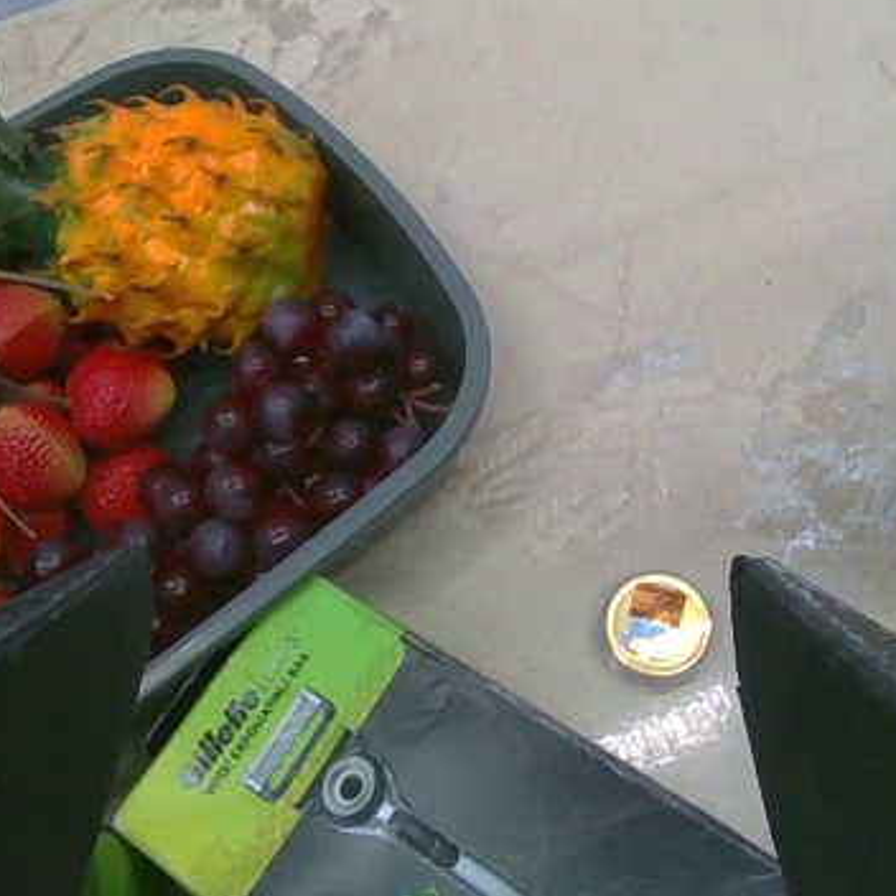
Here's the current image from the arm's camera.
Depth estimate for the razor package, please.
0.285 metres

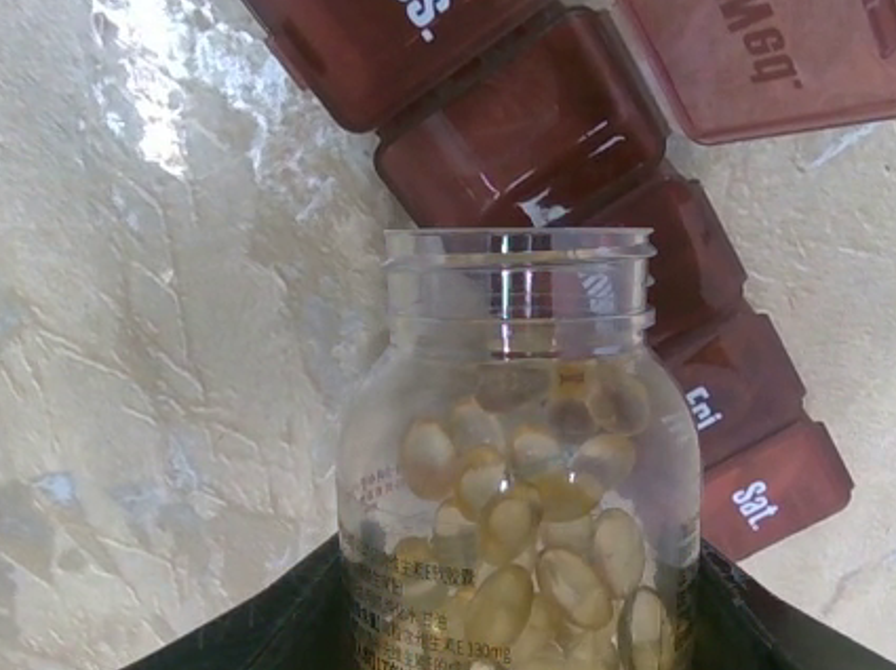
Depth estimate for the dark red pill organiser near <521, 110>, please.
0.118 metres

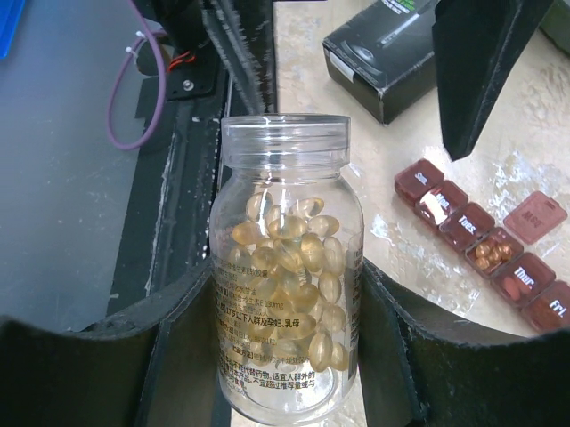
Depth estimate for the bottle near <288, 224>, please.
0.098 metres

